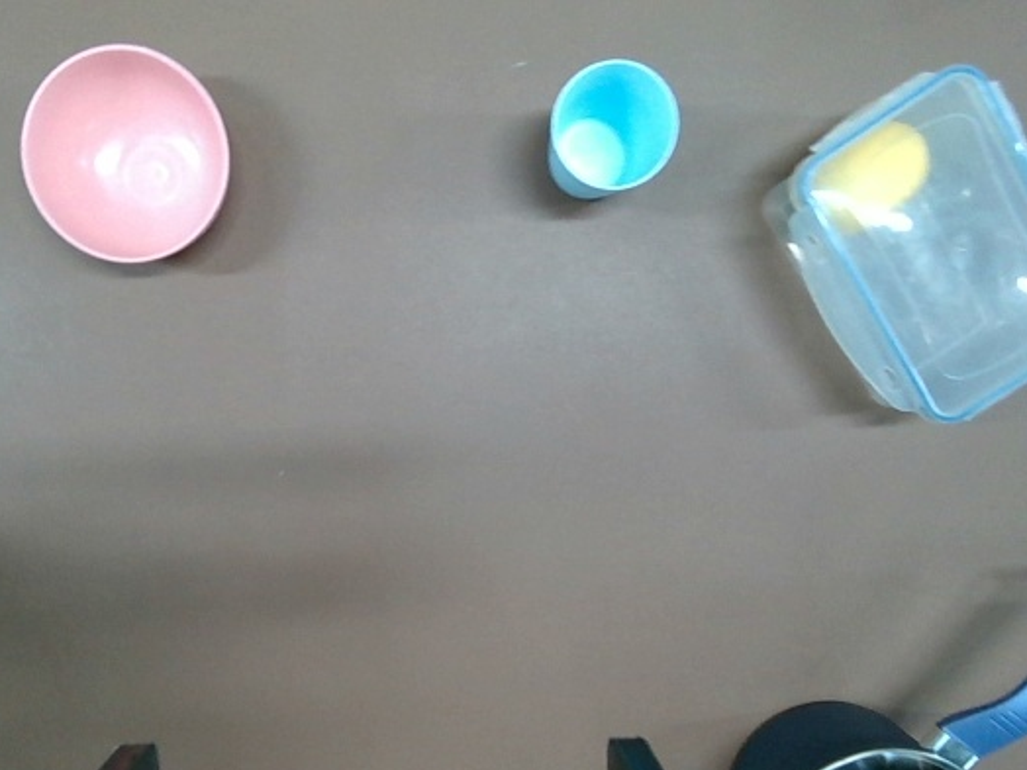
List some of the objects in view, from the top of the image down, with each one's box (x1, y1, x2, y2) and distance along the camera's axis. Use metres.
- pink bowl: [22, 45, 229, 263], 0.518 m
- blue cup: [549, 59, 680, 200], 0.515 m
- yellow lemon: [813, 121, 931, 233], 0.478 m

